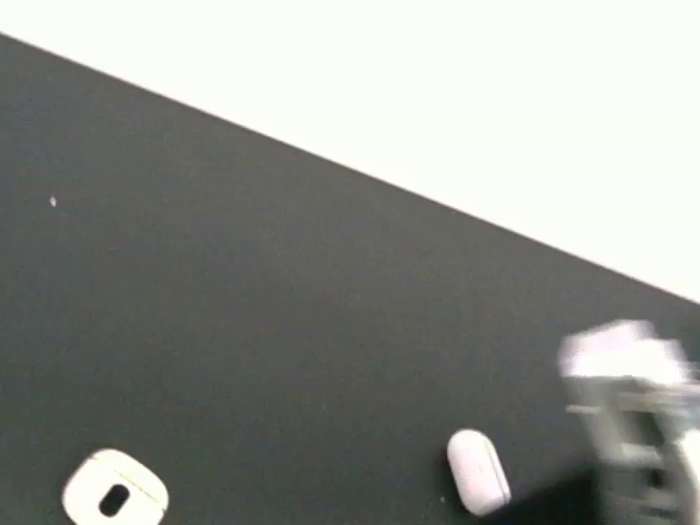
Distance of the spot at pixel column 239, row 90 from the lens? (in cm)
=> The z-distance from the camera to the spot at pixel column 239, row 90 is 63.1 cm.
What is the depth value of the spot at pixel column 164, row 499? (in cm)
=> The camera is separated from the spot at pixel column 164, row 499 by 34.3 cm.
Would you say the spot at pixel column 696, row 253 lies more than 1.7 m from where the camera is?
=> no
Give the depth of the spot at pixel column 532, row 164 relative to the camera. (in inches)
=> Relative to the camera, the spot at pixel column 532, row 164 sits at a depth of 28.4 in.
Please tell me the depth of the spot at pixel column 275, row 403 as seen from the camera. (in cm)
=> In this image, the depth of the spot at pixel column 275, row 403 is roughly 43.0 cm.
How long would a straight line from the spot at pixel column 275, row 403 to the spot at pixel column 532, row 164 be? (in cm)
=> A string stretched from the spot at pixel column 275, row 403 to the spot at pixel column 532, row 164 would measure 44.7 cm.
